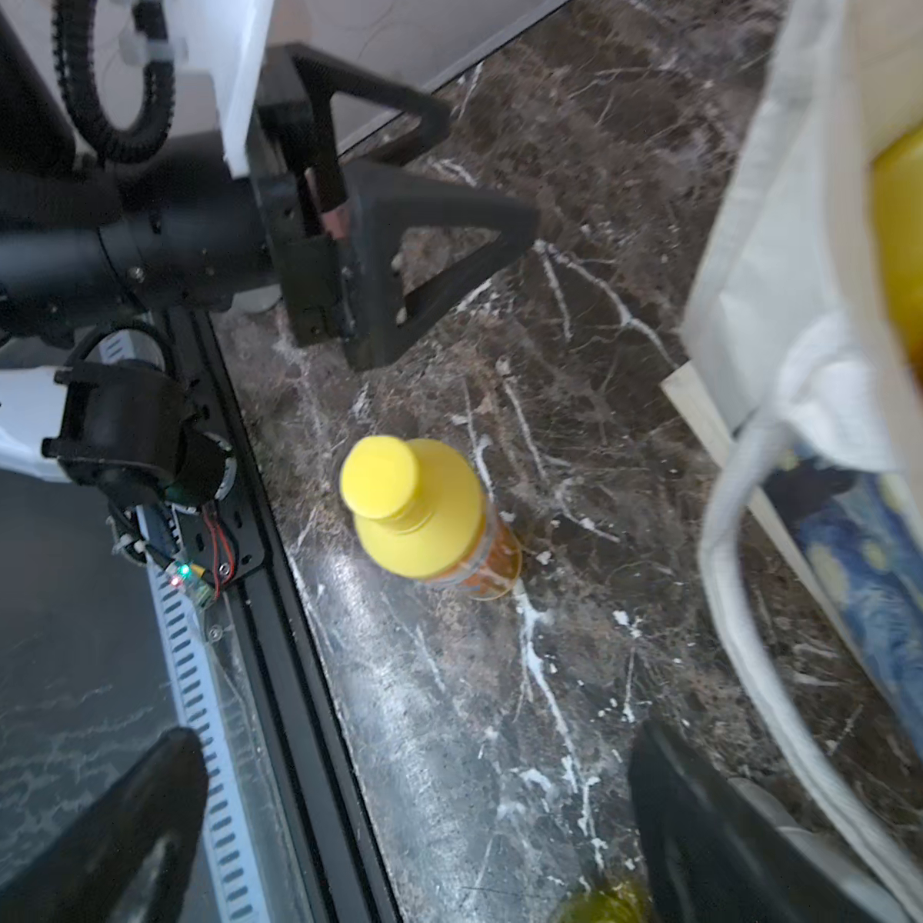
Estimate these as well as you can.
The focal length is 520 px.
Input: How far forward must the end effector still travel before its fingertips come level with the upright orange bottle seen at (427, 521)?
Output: 0.098 m
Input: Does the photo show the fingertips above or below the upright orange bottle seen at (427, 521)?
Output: below
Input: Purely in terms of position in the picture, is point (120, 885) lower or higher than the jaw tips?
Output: lower
